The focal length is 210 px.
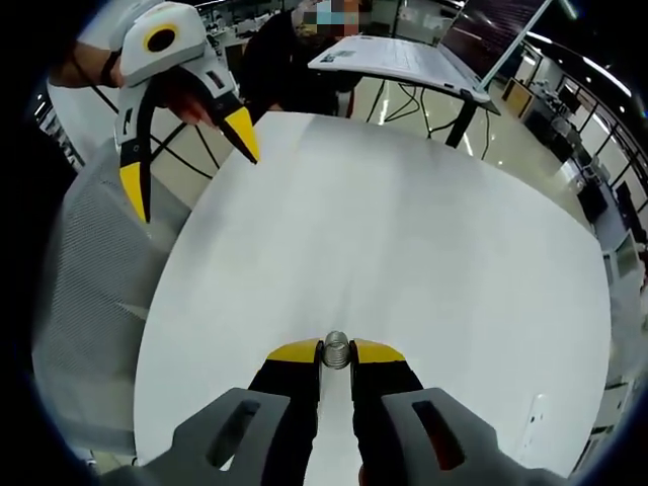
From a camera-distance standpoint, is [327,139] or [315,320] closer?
[315,320]

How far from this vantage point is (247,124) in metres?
0.140

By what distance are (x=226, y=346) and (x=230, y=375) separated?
0.031 meters

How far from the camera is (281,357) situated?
0.087 metres

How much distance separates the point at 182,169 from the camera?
1.363 m

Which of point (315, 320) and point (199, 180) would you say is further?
point (199, 180)

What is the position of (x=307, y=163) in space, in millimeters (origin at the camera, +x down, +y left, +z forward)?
(-126, 37, 302)

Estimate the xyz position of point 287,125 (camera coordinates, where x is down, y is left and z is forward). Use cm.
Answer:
(-23.0, 8.5, 35.0)

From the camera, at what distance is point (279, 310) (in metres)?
0.210

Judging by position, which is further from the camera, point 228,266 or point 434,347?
point 228,266

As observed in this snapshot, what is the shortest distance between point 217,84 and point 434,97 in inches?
116.17

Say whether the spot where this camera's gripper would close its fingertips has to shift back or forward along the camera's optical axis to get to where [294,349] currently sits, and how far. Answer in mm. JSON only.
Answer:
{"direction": "back", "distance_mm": 30}

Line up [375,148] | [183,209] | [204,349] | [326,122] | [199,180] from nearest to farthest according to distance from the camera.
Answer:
[204,349], [183,209], [375,148], [326,122], [199,180]

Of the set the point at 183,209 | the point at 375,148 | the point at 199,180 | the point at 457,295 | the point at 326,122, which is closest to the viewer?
the point at 457,295

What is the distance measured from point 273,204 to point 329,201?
0.237 feet

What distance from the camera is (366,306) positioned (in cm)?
21.6

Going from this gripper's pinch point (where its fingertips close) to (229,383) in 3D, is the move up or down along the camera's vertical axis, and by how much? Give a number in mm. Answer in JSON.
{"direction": "down", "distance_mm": 79}

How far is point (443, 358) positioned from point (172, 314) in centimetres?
31.9

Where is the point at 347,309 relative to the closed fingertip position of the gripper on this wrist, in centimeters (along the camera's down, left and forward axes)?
(0.2, -1.2, 8.9)

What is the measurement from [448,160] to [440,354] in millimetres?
325

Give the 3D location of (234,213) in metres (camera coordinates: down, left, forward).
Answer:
(-0.045, 0.129, 0.260)

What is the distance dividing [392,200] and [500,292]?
204mm

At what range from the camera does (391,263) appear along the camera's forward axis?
9.37 inches

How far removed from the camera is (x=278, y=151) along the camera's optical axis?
314 millimetres

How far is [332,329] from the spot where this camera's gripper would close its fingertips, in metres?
0.082

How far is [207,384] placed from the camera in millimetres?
167

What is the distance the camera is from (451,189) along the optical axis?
0.297 metres
